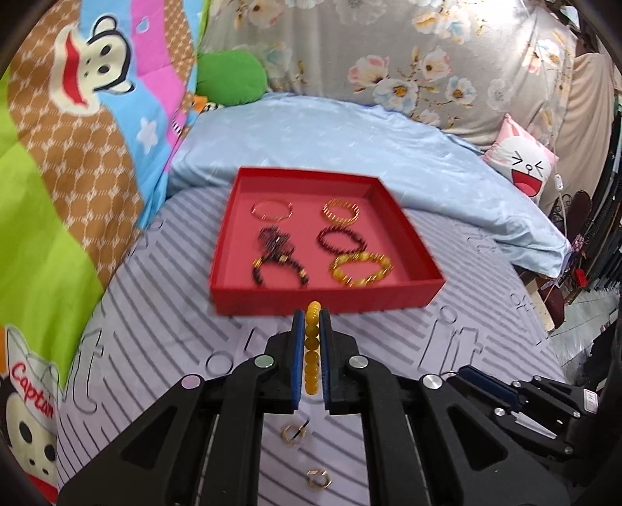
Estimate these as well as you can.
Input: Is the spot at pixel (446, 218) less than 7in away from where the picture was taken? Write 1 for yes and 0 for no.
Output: 0
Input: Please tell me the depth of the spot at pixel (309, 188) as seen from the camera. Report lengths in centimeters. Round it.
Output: Close to 40cm.
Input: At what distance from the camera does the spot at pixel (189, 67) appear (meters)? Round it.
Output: 0.40m from the camera.
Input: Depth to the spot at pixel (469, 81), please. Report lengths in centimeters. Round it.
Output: The spot at pixel (469, 81) sits about 75cm away.
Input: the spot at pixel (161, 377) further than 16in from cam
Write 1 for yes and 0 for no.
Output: 0
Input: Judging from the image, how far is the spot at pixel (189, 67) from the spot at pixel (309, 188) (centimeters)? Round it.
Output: I get 46cm.
